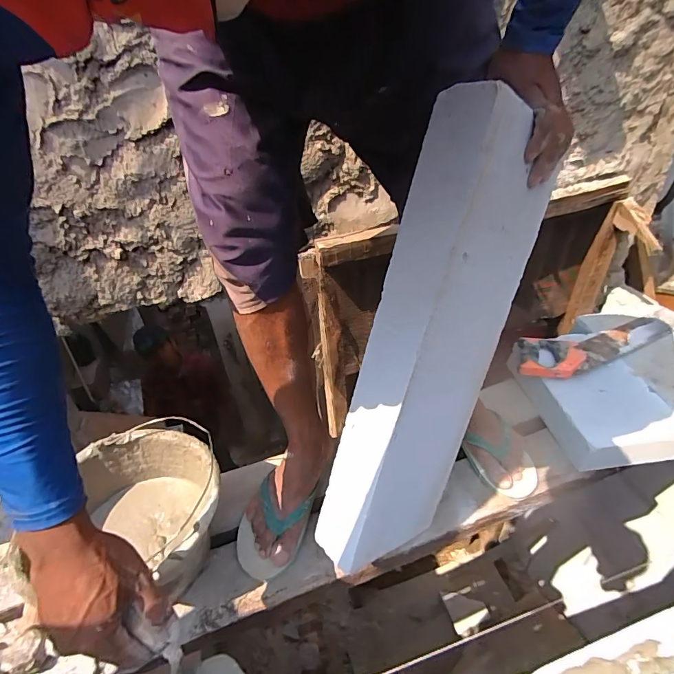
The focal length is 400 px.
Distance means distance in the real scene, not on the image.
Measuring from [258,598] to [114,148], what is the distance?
2.685ft

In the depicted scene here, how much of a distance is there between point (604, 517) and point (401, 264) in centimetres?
171.5

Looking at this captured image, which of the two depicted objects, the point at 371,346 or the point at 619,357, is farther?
the point at 619,357

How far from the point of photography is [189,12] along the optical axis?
22.0 cm

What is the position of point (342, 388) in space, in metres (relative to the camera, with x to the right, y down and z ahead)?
(0.016, 0.161, 1.248)

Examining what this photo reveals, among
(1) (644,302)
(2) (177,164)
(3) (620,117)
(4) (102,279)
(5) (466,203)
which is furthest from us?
(1) (644,302)

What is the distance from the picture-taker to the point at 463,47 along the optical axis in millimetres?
449

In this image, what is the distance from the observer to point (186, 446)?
605 mm

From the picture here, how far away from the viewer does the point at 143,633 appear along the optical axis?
0.359 metres

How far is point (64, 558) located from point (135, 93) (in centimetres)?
73.6

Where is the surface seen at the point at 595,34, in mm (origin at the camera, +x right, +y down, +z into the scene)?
(598, -702, 921)

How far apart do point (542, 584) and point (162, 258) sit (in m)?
2.378

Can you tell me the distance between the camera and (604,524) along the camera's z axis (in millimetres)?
1605

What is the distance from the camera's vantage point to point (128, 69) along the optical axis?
27.15 inches

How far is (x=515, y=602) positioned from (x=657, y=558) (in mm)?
1057

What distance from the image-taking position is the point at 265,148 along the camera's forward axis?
0.468 metres

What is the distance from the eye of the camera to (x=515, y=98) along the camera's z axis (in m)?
0.397

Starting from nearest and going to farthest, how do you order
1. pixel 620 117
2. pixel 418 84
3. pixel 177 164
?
pixel 418 84 < pixel 177 164 < pixel 620 117

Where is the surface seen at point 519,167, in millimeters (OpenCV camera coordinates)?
(206, -191, 449)

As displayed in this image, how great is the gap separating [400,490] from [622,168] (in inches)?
44.63

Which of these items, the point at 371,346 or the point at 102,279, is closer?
the point at 371,346

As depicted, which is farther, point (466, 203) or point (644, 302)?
point (644, 302)

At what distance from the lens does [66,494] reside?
1.090ft
